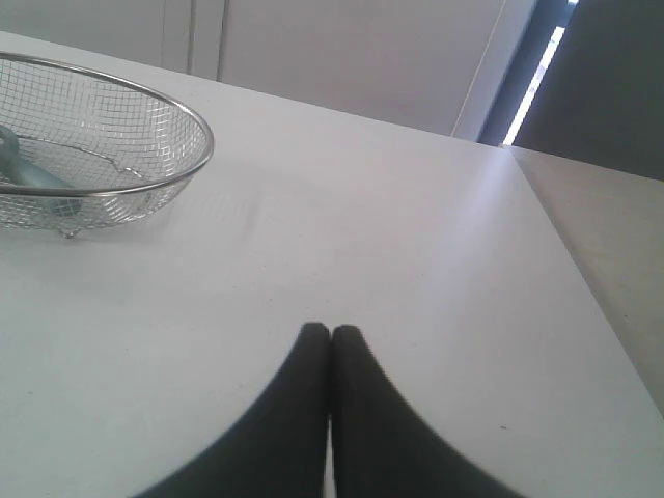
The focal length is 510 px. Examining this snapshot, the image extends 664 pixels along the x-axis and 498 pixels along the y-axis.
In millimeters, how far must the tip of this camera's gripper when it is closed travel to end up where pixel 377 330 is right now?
255

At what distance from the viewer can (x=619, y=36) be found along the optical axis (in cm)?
85.8

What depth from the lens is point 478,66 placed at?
1.042 metres

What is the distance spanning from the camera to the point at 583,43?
899mm

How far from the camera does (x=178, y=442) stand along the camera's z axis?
27.0 centimetres

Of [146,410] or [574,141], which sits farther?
[574,141]

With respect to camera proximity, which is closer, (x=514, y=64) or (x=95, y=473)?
(x=95, y=473)

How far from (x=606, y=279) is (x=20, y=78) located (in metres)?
0.588

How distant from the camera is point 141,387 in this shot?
0.293 meters

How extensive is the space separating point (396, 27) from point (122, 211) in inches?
31.69

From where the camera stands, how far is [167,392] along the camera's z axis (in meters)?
0.293

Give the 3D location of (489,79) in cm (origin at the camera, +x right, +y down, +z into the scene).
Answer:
(32.4, -30.3, 105.3)

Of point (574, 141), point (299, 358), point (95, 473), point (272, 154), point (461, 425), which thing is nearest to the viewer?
point (299, 358)

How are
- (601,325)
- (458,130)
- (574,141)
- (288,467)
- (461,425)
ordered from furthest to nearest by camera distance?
(458,130)
(574,141)
(601,325)
(461,425)
(288,467)

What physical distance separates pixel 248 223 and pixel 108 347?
0.168m

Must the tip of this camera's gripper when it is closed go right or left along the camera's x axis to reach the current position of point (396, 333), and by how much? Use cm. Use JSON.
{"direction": "right", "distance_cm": 4.8}

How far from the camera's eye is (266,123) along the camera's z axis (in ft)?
2.084

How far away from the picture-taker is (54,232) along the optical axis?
386 millimetres

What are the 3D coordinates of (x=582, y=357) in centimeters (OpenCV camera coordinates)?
(19.1, 9.9, 39.2)

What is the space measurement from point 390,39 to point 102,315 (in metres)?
0.862

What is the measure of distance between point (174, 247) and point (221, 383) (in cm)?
13.4

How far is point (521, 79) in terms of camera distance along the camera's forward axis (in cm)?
105.0

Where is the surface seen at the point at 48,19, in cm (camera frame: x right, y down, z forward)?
(-58.7, -43.3, 107.3)

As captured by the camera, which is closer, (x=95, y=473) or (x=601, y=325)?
(x=95, y=473)

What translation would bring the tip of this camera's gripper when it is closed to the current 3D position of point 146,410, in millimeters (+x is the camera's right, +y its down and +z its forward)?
(-100, 68, 162)

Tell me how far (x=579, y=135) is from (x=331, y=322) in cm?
78.7

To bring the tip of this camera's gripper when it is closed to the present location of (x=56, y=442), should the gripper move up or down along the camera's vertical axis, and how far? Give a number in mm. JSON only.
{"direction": "down", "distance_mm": 76}
